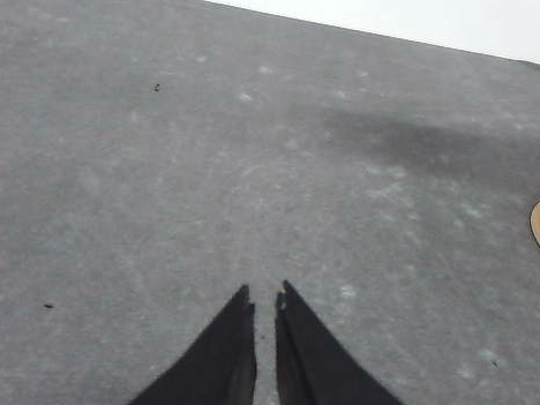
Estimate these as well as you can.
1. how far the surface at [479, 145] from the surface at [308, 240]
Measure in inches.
9.5in
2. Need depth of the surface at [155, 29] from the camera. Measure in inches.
22.2in
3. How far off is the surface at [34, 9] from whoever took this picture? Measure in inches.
21.3in
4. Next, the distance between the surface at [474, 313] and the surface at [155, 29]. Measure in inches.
17.1in
